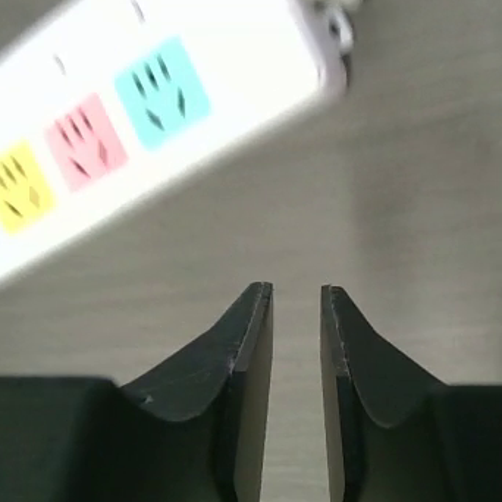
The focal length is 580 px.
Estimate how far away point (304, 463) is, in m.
0.257
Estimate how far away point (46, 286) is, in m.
0.287
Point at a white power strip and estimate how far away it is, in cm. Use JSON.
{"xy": [190, 50], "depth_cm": 20.4}
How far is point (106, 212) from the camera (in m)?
0.232
